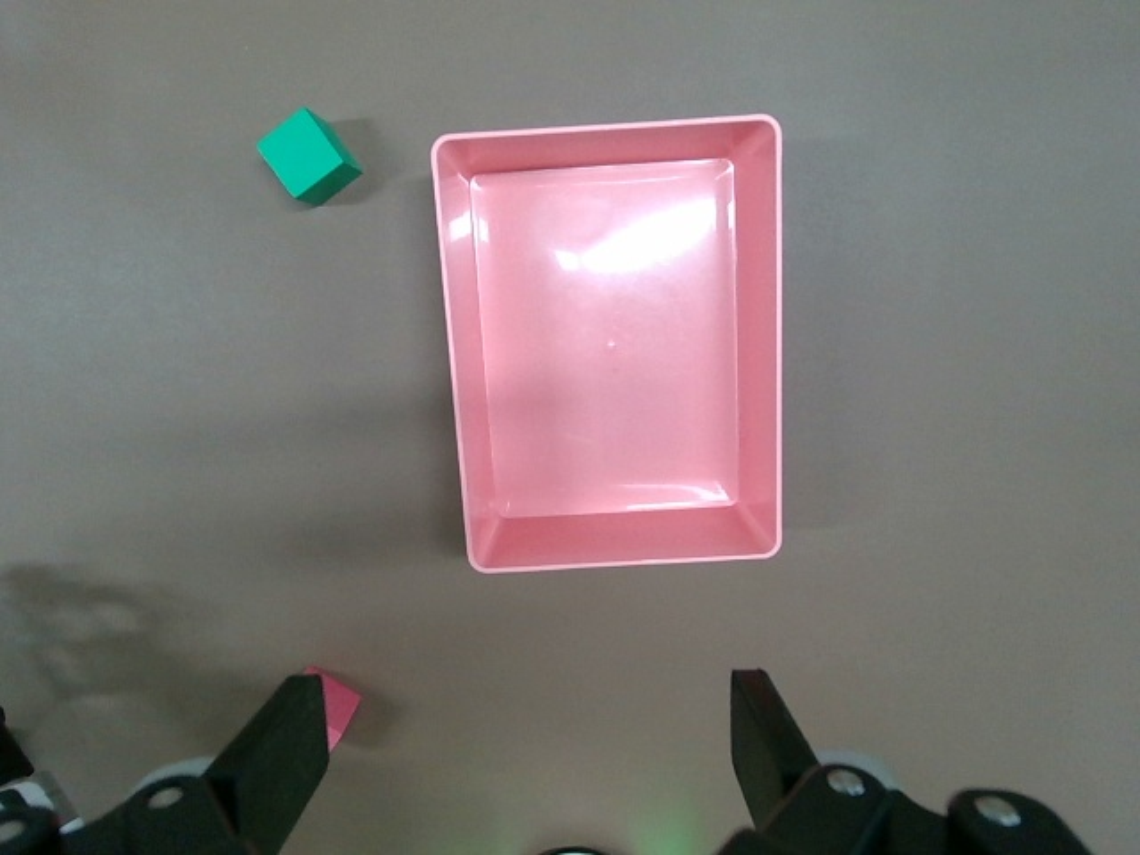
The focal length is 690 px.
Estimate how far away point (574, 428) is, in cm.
61.5
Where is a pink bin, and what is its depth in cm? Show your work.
Location: (757, 339)
Edges: (605, 128), (629, 563)
Apparent span = √((629 − 605)² + (563 − 128)²) = 436 px
Actual span ≈ 32.5 cm
Depth = focal length × actual span / apparent span = 690 × 32.5 / 436 = 51.4 cm
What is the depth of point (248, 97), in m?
0.556
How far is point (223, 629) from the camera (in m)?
0.656
